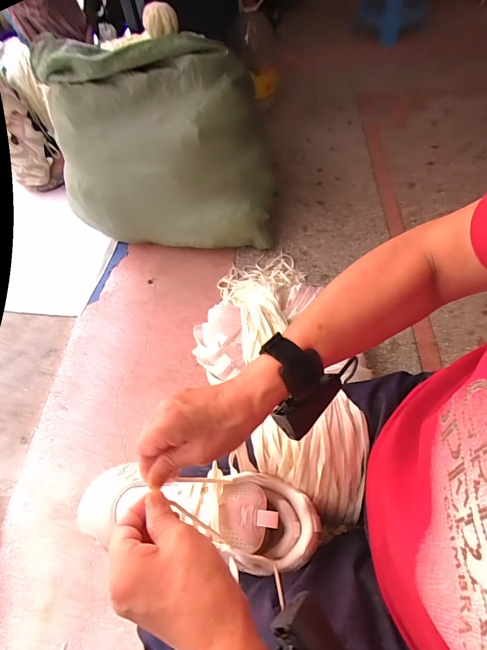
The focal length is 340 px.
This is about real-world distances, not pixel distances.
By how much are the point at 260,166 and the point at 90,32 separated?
0.825m

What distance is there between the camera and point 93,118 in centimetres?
92.3

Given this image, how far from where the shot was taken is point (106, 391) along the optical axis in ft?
3.150

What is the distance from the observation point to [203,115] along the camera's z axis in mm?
885

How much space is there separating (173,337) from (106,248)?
1.507ft

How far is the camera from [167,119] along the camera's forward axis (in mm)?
903

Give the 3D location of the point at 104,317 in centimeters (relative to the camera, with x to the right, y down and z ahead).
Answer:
(-45.1, -2.4, 110.2)

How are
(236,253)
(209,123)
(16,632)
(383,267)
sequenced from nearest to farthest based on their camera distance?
(383,267) < (16,632) < (209,123) < (236,253)

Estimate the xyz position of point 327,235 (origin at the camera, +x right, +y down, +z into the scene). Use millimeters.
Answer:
(306, -325, 1231)

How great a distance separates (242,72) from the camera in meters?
0.922

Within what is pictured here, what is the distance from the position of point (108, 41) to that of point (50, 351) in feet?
3.176

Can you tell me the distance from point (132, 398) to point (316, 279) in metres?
0.665

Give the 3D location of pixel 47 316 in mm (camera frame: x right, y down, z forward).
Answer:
(-658, -27, 1144)

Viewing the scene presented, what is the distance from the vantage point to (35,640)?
2.264 feet

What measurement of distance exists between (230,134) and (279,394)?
886 millimetres

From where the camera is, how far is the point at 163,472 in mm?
275

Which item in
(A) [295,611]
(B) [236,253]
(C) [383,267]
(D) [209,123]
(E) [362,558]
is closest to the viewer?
(A) [295,611]

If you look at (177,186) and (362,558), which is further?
(177,186)

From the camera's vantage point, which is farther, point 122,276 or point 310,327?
point 122,276

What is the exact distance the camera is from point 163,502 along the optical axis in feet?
0.872

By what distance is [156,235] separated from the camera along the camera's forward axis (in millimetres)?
1141

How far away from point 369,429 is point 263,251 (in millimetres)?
863

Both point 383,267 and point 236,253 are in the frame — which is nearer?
point 383,267
